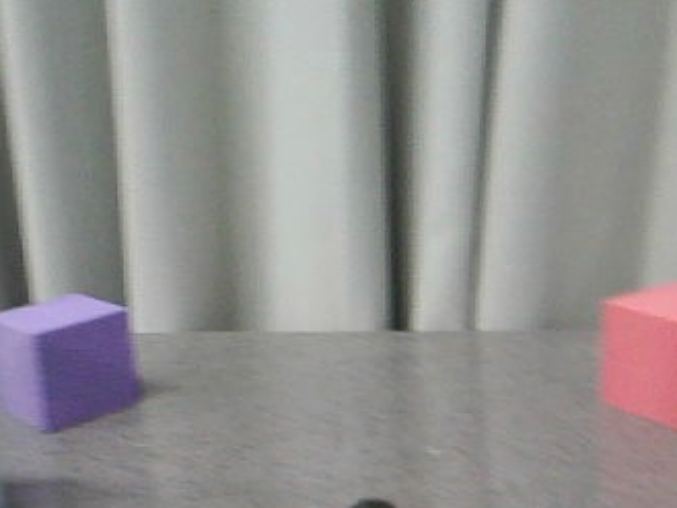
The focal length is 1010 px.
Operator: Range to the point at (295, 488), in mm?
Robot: 483
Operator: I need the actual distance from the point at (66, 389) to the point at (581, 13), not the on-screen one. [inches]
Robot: 15.5
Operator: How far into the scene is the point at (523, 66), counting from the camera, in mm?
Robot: 660
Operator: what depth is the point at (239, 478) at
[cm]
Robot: 49.9
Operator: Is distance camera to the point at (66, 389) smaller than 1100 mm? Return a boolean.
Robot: true
